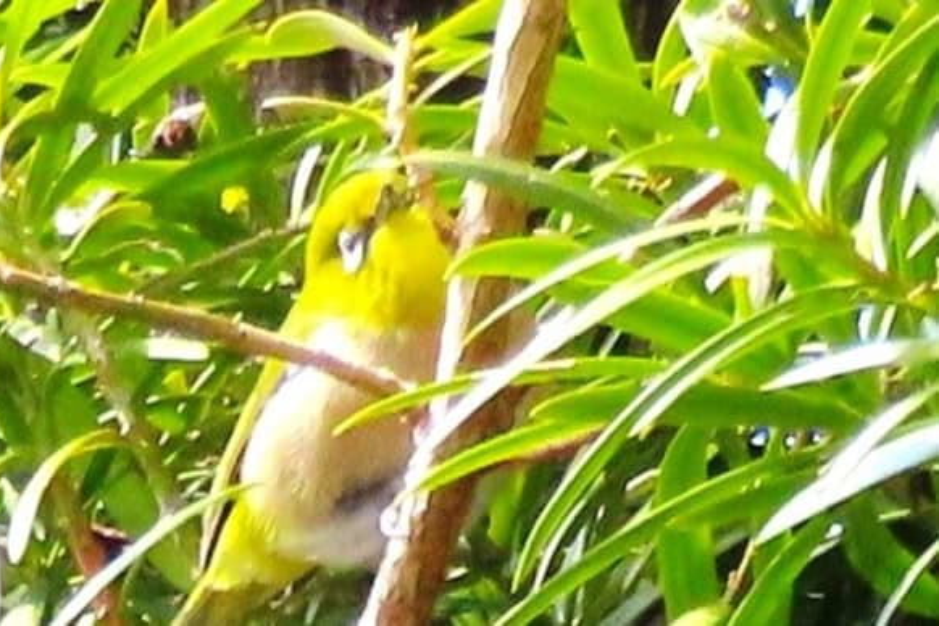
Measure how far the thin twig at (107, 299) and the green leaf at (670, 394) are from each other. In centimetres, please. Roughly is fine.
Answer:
It's about 13cm.
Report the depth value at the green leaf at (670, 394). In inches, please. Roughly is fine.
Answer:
23in or so.
